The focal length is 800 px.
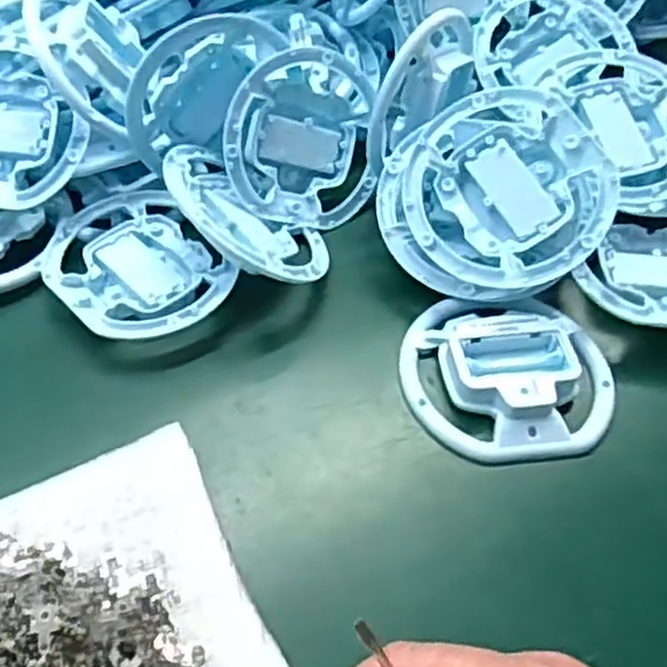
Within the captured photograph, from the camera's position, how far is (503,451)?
389 mm

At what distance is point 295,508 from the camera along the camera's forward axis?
0.366 meters

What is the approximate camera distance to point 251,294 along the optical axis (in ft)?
1.428

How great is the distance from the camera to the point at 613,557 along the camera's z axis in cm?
37.1

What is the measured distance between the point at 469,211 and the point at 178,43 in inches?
7.22

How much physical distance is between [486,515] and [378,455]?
0.180 feet

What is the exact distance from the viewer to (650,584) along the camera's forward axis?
0.367 m

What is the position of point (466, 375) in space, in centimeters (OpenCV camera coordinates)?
(6.5, 2.0, 39.8)

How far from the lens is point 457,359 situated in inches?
15.80

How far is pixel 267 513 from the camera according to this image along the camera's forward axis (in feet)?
1.193

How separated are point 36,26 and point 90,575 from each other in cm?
28.3

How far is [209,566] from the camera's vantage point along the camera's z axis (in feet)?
1.114

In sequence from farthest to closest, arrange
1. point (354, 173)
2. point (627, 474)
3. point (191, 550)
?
point (354, 173) > point (627, 474) > point (191, 550)

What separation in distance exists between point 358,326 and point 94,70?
20.6cm

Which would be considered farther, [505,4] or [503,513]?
[505,4]

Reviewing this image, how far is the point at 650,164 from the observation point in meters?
0.477

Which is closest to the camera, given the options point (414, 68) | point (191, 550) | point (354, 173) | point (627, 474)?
point (191, 550)

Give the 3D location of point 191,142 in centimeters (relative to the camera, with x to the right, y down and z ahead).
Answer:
(-8.4, -11.3, 46.0)

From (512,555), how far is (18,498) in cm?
22.1

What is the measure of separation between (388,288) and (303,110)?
0.116 m

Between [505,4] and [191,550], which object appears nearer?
[191,550]

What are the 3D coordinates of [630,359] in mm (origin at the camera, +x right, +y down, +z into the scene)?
(161, 13, 448)

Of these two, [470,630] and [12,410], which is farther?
[12,410]
